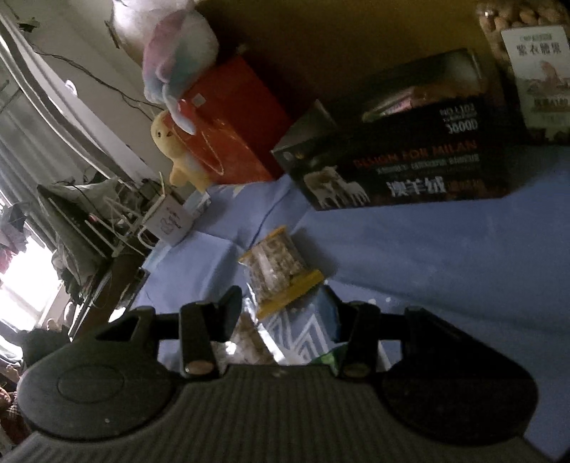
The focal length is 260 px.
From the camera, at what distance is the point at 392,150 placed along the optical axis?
6.68 inches

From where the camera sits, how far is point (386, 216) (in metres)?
0.208

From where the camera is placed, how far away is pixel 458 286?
0.423ft

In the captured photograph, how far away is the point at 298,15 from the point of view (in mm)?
263

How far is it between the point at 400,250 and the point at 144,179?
2.537 ft

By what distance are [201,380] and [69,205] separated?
0.917 metres

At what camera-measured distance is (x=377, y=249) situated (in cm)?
19.1

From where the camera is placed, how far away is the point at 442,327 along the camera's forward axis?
0.216 feet

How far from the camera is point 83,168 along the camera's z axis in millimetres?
1526

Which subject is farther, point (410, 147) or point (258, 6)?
point (258, 6)

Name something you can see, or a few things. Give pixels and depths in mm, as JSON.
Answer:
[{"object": "black open-top box", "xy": [403, 157], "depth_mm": 169}]

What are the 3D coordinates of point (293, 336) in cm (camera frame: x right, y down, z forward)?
(1.2, 8.1, 18.8)

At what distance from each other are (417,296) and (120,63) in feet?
2.794

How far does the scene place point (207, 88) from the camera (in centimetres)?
32.6

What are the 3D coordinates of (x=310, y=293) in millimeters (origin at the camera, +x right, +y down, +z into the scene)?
(26, 52, 206)

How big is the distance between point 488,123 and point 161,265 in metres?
0.545

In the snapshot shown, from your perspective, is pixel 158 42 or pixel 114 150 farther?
pixel 114 150

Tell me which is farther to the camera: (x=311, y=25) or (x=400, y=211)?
(x=311, y=25)
